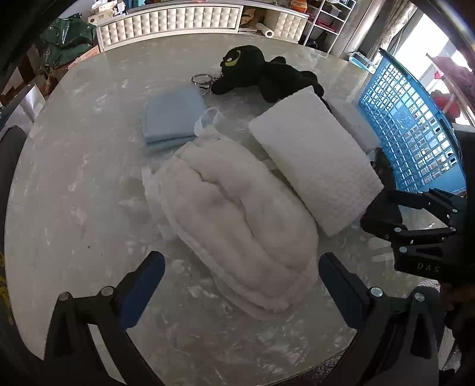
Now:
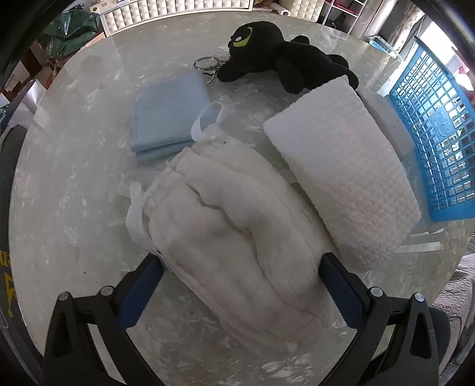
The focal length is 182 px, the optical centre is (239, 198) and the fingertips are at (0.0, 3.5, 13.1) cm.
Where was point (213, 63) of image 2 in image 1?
[208, 79]
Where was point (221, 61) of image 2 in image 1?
[214, 77]
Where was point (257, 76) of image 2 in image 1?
[243, 90]
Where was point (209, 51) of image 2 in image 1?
[204, 69]
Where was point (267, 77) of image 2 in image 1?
[251, 91]
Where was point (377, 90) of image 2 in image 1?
[348, 99]
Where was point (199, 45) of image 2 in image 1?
[194, 65]
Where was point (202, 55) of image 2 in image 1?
[198, 73]
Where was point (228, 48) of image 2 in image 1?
[220, 67]
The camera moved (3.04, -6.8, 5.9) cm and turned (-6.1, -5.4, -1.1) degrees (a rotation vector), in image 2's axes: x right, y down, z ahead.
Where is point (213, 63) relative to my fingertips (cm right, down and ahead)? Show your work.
Same point in image 1: (208, 79)
Lens distortion: too large to triangulate
Depth ≈ 13.7 cm
Right of the camera ≈ -2.5 cm
Down from the camera ≈ -12.9 cm
From the fingertips = (right, down, depth) - fingertips = (-2.5, -12.9, 13.7) - (0.0, 3.5, 13.1) = (-2.5, -16.4, 0.6) cm
Would closing now pinch that exact spot? no
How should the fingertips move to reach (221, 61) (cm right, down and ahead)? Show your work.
Same point in image 1: (214, 77)
Lens distortion: too large to triangulate
Depth ≈ 13.8 cm
Right of the camera ≈ -1.8 cm
Down from the camera ≈ -13.3 cm
From the fingertips = (right, down, depth) - fingertips = (-1.8, -13.3, 13.8) - (0.0, 3.5, 13.1) = (-1.8, -16.8, 0.7) cm
Would closing now pinch that exact spot? no
